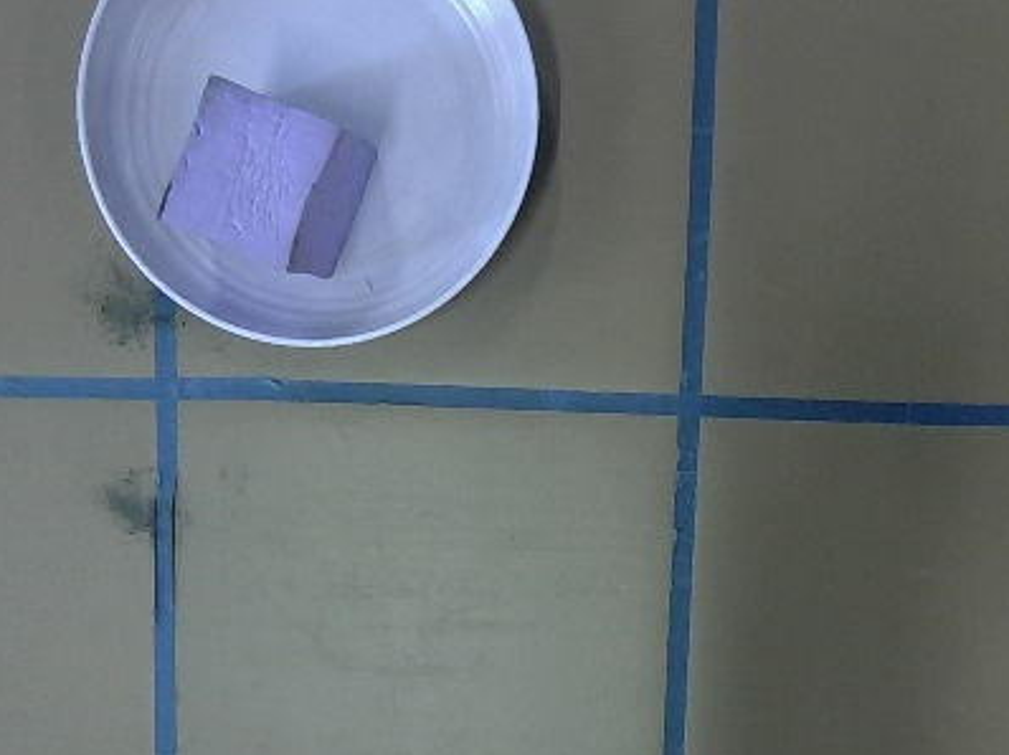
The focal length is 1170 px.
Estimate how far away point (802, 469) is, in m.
0.533
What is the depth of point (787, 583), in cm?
53.9
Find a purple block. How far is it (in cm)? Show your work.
Pixel: (272, 178)
Endpoints: (186, 147), (353, 215)
Size in pixels = √((353 - 186)² + (215 - 147)²) = 180 px
True size ≈ 7.4 cm
Distance from the camera = focal length × true size / size in pixels = 1170 × 7.4 / 180 = 48.1 cm
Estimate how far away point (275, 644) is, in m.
0.550
